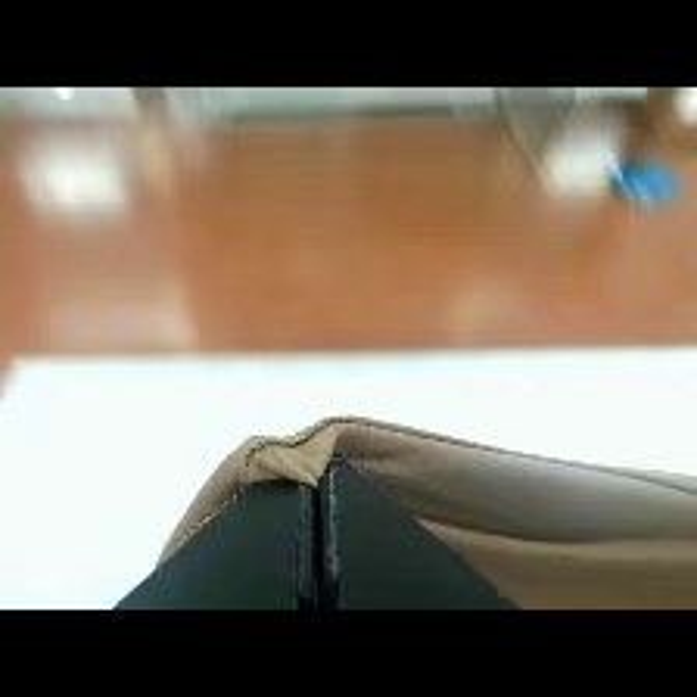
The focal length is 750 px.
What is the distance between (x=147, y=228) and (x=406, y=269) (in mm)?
374

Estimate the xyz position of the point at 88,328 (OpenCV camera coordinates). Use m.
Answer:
(-0.291, -0.040, 0.921)

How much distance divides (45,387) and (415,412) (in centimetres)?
41.8

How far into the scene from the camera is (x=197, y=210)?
110.3 centimetres

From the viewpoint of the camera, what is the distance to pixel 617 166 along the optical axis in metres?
1.184

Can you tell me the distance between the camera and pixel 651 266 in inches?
39.88

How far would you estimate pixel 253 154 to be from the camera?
1.215 m

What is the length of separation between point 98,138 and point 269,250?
43.2 cm

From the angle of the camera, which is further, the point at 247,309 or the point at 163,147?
the point at 163,147

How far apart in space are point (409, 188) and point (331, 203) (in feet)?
0.416

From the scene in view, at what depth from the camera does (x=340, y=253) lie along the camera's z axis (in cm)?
102.9

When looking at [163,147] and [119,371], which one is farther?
[163,147]

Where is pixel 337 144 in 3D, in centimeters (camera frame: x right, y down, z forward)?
(2.1, -35.8, 123.8)

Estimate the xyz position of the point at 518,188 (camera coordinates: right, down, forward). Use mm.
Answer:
(296, -265, 1145)

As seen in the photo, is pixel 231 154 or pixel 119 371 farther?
pixel 231 154

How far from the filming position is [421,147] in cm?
123.2

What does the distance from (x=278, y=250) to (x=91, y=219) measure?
0.283m

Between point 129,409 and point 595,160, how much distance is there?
0.839 metres

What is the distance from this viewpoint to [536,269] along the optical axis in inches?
39.62

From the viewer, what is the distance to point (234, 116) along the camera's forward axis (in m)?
1.282

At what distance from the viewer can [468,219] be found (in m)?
1.086
